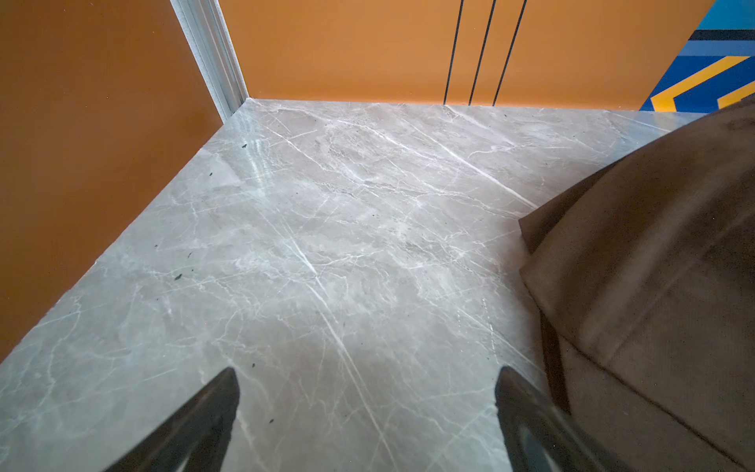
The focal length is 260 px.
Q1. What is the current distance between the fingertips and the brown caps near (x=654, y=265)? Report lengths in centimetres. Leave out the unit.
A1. 13.9

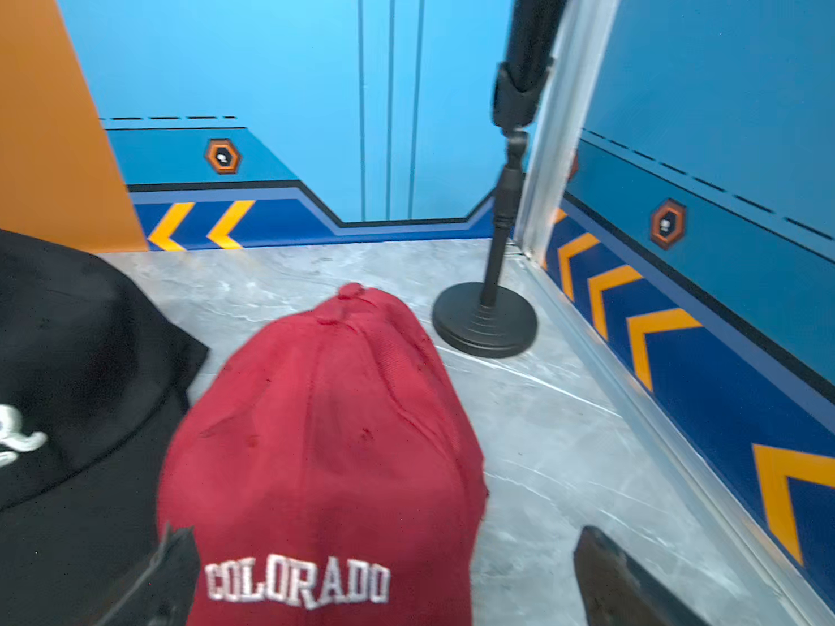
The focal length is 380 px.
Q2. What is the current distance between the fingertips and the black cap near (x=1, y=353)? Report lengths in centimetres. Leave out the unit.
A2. 23.5

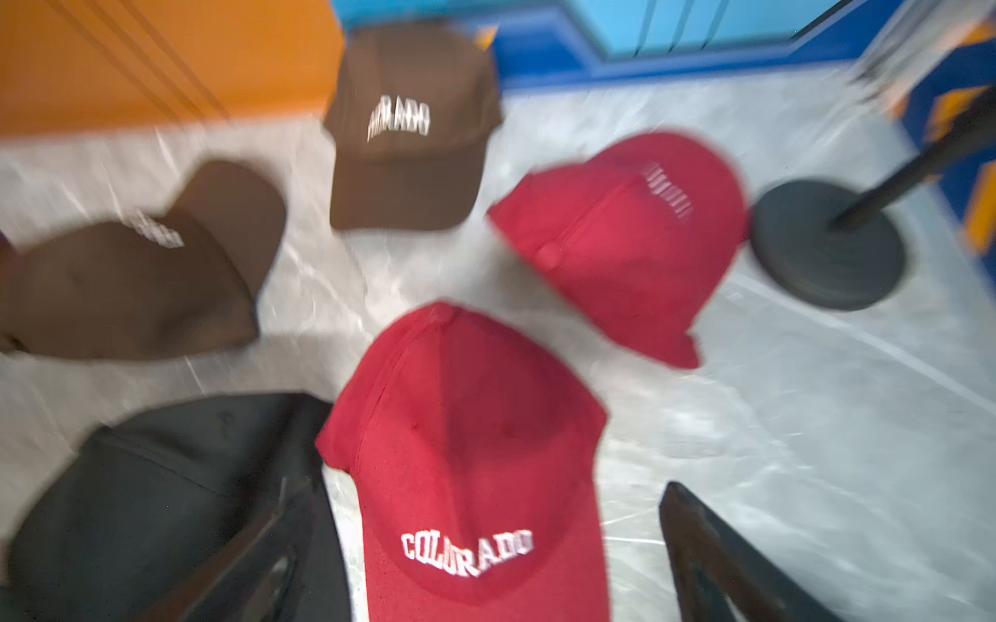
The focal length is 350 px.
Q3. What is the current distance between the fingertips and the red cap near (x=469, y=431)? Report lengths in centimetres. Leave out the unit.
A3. 10.1

